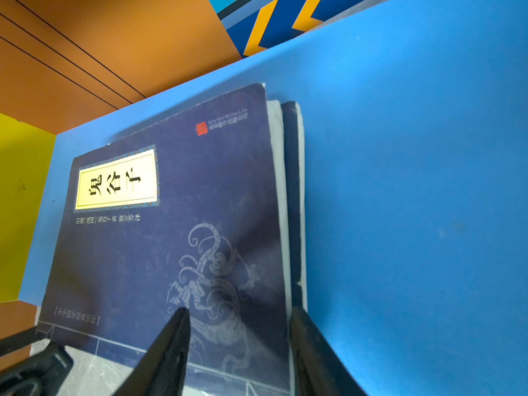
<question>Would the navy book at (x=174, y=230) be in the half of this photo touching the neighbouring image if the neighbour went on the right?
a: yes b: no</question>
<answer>b: no</answer>
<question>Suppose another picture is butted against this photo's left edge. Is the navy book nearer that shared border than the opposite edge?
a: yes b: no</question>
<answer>a: yes</answer>
